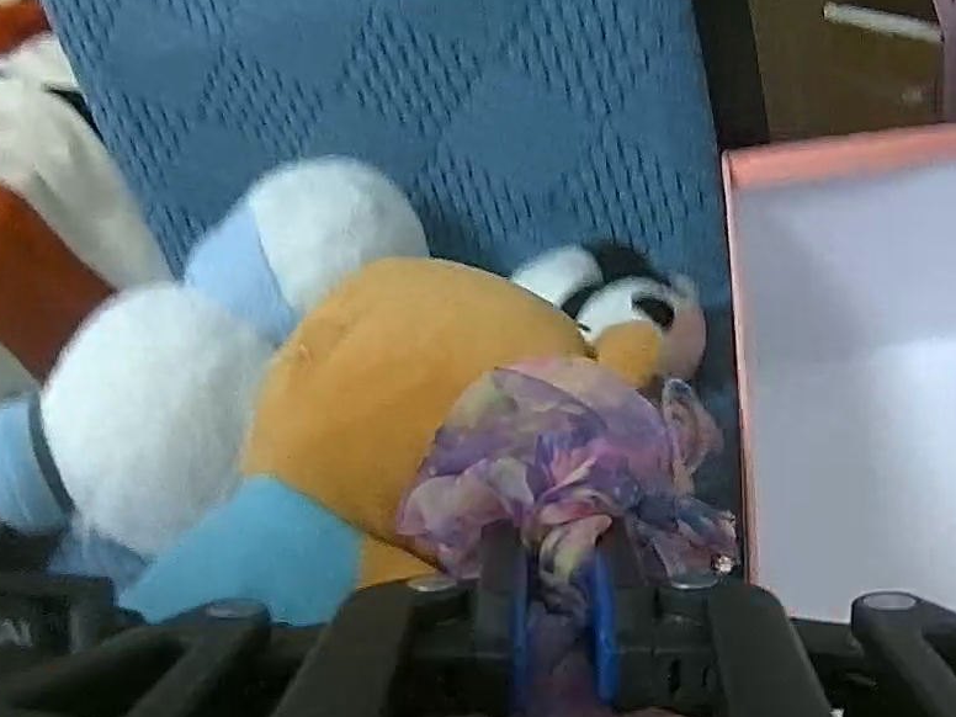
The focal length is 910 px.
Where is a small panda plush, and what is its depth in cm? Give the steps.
Location: (605, 287)
Endpoints: (537, 257), (705, 341)
Apparent span = sqrt((705 - 537)**2 + (341 - 257)**2) = 188 px
Real span ~ 8.7 cm
Depth = focal length * real span / apparent span = 910 * 8.7 / 188 = 42.1 cm
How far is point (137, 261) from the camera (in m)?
0.544
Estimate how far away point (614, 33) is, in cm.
36.9
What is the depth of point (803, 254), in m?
0.359
